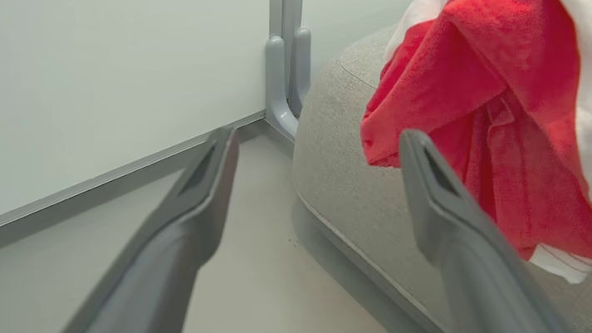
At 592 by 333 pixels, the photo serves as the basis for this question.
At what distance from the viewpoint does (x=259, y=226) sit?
27.97 inches

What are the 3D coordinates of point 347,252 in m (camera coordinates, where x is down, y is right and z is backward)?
(0.119, 0.074, -0.586)

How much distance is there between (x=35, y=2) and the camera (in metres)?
0.469

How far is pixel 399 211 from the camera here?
0.448 m

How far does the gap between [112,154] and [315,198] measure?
0.344 metres

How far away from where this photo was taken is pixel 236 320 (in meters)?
0.589

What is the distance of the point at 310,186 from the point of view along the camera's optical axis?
57.5cm

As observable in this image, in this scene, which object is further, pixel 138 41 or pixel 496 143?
pixel 138 41

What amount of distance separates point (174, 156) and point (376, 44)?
49.5cm

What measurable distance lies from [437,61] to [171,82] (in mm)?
562

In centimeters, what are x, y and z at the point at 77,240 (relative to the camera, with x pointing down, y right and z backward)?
(11.8, -35.0, -66.9)

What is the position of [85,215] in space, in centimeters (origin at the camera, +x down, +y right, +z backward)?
(8.2, -35.9, -70.5)

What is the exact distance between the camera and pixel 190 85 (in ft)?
2.244

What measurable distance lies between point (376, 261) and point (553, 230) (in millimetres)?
327

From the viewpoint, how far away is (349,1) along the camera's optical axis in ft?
2.687

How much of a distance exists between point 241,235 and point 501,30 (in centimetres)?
59.7

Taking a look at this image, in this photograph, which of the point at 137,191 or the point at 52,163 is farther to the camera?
the point at 137,191

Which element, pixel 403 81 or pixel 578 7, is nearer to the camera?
pixel 578 7

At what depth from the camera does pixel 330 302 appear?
2.023ft

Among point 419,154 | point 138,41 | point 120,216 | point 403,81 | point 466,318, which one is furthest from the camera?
point 120,216

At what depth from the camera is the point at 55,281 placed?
2.011ft

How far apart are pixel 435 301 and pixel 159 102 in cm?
50.2

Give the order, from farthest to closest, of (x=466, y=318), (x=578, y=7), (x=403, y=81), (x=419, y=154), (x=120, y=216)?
(x=120, y=216)
(x=403, y=81)
(x=578, y=7)
(x=419, y=154)
(x=466, y=318)
